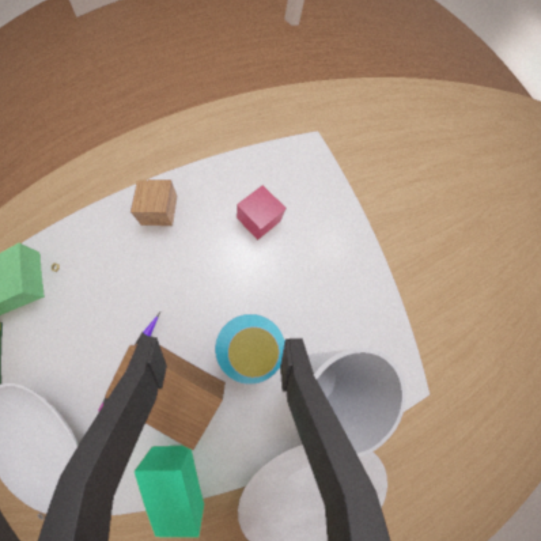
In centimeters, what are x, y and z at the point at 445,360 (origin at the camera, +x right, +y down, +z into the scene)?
(21.5, 10.3, 27.9)

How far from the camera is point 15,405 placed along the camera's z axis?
19.0 centimetres

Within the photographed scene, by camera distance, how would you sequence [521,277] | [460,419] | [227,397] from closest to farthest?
[227,397] < [460,419] < [521,277]

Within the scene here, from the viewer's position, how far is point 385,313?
0.28m

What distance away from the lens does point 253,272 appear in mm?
270

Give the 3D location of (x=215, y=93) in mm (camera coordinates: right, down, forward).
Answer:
(-239, -850, 1121)

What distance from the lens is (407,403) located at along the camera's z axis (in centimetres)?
26.2

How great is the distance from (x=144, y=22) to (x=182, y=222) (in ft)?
6.91

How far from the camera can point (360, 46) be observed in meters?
1.39

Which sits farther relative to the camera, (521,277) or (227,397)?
(521,277)

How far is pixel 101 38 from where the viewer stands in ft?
3.89

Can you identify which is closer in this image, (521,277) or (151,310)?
(151,310)

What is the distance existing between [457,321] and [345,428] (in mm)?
217

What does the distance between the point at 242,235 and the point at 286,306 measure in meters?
0.08

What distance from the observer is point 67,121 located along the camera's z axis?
1005mm

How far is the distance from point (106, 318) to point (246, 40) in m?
1.75

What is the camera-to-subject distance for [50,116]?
3.297 feet
